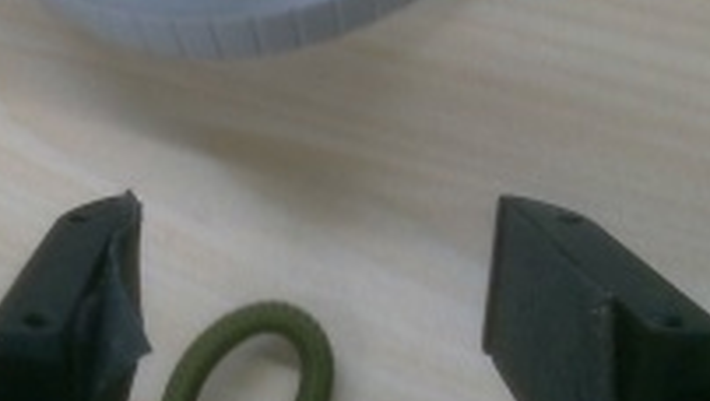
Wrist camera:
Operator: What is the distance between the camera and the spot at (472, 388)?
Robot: 16.8 centimeters
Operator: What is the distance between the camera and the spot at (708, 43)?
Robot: 19.7 centimeters
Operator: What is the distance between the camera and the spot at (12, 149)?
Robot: 19.4 centimeters
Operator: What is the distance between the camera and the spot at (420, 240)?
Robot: 18.1 centimeters
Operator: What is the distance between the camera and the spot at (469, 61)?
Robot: 19.8 centimeters
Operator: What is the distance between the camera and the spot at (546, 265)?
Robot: 9.2 centimeters
